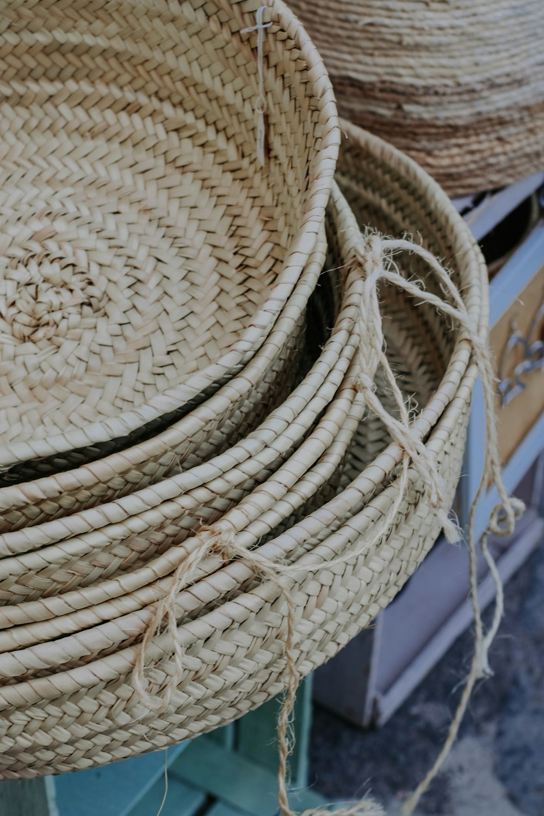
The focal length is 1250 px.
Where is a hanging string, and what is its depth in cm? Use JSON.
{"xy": [260, 68], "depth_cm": 66.6}
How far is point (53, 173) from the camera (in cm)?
73.6
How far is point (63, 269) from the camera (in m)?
0.690
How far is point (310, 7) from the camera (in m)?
0.760
